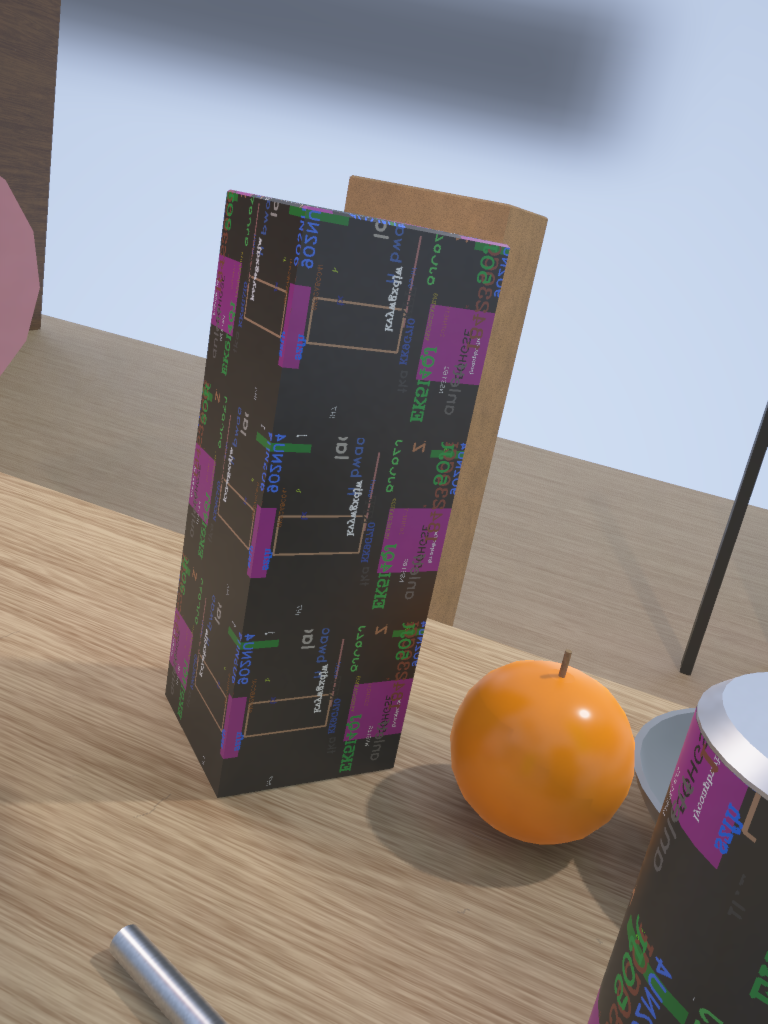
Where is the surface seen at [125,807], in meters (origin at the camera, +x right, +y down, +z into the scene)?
(-0.088, 0.101, 0.301)

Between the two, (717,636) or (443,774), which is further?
(717,636)

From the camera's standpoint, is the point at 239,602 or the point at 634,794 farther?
the point at 634,794

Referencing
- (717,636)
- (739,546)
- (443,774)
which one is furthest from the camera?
(739,546)

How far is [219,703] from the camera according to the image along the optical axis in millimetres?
312

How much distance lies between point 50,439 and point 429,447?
11.049 ft

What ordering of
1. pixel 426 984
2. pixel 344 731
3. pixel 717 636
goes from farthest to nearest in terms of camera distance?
pixel 717 636, pixel 344 731, pixel 426 984

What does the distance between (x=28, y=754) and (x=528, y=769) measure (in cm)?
17.8

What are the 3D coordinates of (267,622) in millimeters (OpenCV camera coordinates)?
(-39, 37, 296)

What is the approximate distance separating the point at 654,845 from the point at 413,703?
210mm

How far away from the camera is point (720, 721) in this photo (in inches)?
7.14

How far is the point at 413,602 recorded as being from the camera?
0.32 metres

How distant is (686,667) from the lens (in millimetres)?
2463

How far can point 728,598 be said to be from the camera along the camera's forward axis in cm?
313.4

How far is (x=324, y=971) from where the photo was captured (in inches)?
9.94

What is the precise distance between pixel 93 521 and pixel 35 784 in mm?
251

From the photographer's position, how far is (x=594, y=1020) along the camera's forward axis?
0.21 m

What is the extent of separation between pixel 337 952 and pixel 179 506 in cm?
280.2

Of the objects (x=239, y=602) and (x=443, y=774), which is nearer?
(x=239, y=602)

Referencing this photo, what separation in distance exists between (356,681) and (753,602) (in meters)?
3.13

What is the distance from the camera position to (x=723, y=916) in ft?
0.56

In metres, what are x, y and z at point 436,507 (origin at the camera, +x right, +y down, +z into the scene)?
(0.019, -0.002, 0.312)

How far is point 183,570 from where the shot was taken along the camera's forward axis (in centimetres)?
34.8
